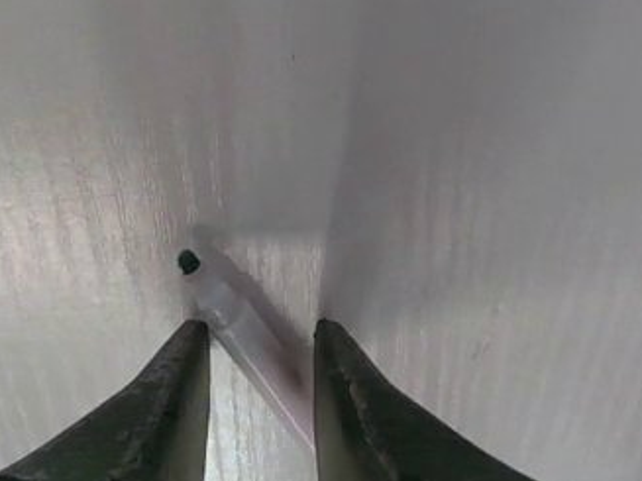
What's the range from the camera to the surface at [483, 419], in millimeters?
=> The camera is 165 mm from the surface at [483, 419].
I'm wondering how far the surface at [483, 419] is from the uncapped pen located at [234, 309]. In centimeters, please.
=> About 6.0 cm.
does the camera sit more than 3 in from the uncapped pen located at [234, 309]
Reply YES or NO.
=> YES
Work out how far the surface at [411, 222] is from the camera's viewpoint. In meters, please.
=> Somewhere near 0.137 m.
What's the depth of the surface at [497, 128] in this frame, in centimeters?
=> Maybe 12.7 cm.
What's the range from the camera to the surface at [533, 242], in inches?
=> 5.5 in.
